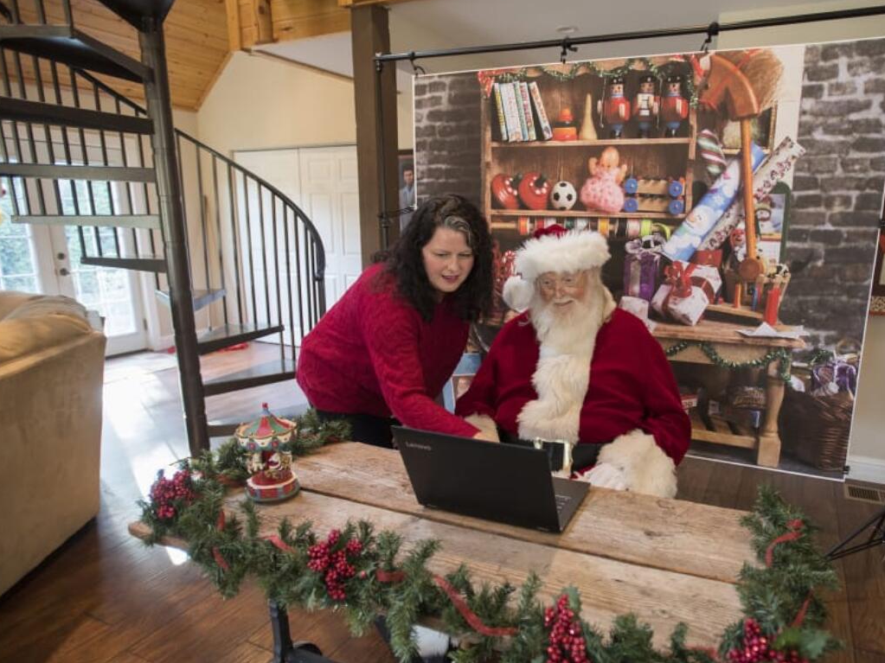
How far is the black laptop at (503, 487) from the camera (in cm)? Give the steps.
Edges: (398, 451), (589, 490)
Physical size: about 37.5 cm
Apparent size = sqrt((589 - 398)^2 + (490 - 451)^2) = 195 px
Focal length: about 610 px
Depth = focal length * physical size / apparent size = 610 * 37.5 / 195 = 117.3 cm
